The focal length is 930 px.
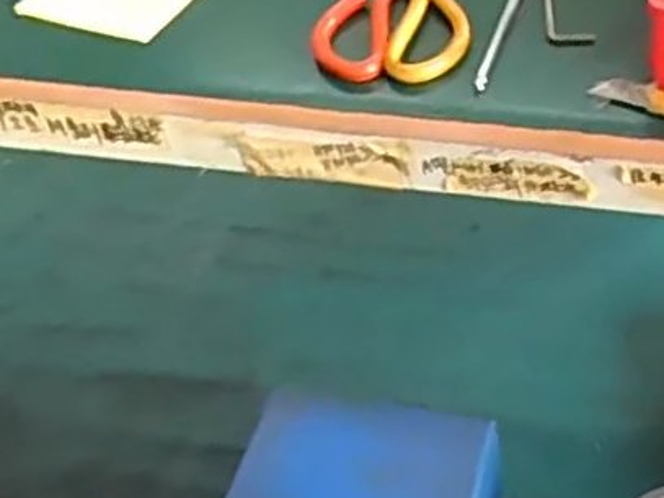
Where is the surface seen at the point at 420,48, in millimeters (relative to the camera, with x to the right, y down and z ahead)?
(57, -126, 590)

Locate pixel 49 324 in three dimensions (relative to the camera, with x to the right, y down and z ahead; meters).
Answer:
(-0.296, 0.083, 1.099)

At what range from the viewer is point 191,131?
1.924 feet

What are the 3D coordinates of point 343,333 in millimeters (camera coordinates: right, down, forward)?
(15, 88, 979)

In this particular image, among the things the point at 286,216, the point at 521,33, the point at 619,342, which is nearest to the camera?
the point at 521,33

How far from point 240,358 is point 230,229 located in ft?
0.661

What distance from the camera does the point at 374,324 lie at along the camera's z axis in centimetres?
97.1

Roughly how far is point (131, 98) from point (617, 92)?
0.285m

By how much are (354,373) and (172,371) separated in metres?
0.193

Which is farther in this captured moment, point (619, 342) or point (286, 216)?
point (286, 216)

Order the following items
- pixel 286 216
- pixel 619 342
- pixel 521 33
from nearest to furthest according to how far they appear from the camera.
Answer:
pixel 521 33 < pixel 619 342 < pixel 286 216

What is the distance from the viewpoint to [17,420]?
3.329ft

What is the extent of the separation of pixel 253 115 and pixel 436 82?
0.346 feet

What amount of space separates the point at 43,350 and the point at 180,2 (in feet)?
1.787

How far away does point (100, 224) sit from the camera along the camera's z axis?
1.212 m

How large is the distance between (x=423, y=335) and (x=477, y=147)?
0.458 metres

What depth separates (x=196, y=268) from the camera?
1104 mm

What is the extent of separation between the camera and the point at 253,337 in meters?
1.012

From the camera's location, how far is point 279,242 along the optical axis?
110.1cm

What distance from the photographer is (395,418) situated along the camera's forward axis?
0.516 meters

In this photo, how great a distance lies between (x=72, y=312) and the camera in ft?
3.626

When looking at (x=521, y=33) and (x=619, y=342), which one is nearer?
(x=521, y=33)
